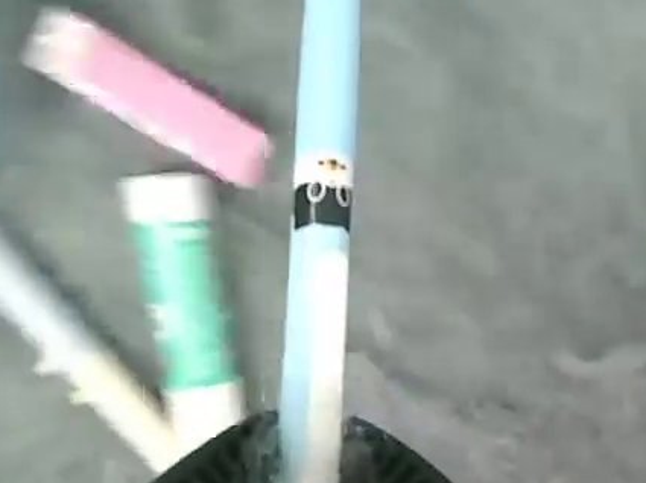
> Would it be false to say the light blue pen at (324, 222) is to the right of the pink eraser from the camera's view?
no
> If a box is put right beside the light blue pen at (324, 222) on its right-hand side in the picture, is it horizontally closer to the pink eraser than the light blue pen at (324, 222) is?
no
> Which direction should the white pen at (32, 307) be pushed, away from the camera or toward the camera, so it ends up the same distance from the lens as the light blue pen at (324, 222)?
toward the camera
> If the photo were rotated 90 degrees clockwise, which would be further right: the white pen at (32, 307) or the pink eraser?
the pink eraser
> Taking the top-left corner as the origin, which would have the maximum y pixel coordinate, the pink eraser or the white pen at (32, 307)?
the white pen
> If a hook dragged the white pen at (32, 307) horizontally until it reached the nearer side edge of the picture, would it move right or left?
left
